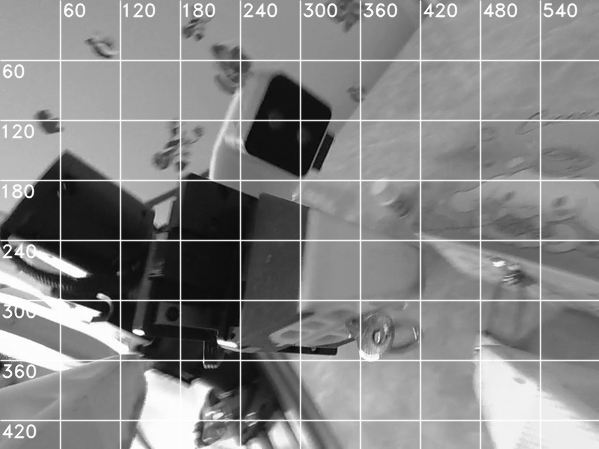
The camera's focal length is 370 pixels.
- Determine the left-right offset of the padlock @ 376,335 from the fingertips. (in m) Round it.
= 0.02 to the right
